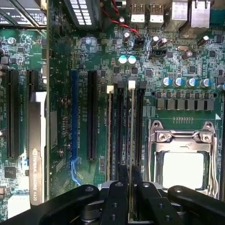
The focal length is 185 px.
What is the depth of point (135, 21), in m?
0.17
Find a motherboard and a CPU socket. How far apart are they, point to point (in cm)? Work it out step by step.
Motherboard: pixel (105, 51), depth ≈ 19.0 cm
CPU socket: pixel (183, 159), depth ≈ 19.1 cm
Offset across the image ≈ 13.8 cm
Depth offset = 19.1 - 19.0 = 0.1 cm
Distance = √(offset across the image² + depth offset²) = √(13.8² + 0.1²) = 13.8 cm
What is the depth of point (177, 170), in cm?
19.1
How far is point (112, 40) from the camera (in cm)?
18.9
